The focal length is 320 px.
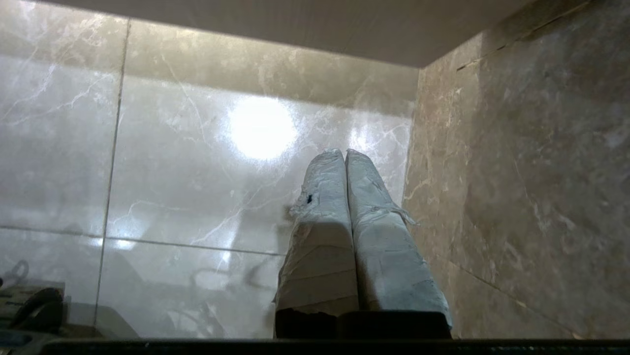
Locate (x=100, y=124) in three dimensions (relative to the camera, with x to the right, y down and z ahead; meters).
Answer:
(-0.395, -0.100, 0.575)

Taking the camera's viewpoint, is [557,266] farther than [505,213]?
No

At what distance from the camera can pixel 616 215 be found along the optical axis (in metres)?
0.243

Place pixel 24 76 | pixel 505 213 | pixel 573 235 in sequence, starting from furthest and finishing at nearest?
1. pixel 24 76
2. pixel 505 213
3. pixel 573 235

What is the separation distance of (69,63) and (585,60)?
29.47 inches

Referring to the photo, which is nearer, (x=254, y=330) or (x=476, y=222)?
(x=476, y=222)

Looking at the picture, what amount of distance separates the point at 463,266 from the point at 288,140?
37.0cm

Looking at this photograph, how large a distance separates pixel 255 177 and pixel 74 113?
0.344 m

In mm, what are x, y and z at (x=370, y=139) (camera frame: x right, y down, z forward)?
(109, -79, 635)

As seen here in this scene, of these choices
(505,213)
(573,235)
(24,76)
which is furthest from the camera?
(24,76)

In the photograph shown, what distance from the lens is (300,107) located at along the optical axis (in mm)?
616

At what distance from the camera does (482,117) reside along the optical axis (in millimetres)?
429

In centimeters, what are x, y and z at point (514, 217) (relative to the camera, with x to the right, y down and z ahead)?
(21.9, 4.3, 34.8)

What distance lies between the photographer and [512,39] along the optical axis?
381 mm

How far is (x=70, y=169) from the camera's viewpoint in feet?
1.877

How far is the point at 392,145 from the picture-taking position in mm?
640

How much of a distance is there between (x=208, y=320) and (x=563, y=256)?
0.581 m

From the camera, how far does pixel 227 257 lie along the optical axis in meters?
0.612

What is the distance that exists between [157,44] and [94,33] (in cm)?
11.1

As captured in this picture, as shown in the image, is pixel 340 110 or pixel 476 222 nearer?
pixel 476 222

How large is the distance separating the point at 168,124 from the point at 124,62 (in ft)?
0.441

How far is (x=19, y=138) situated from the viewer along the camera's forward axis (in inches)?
22.06

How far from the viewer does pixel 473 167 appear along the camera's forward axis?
0.434m
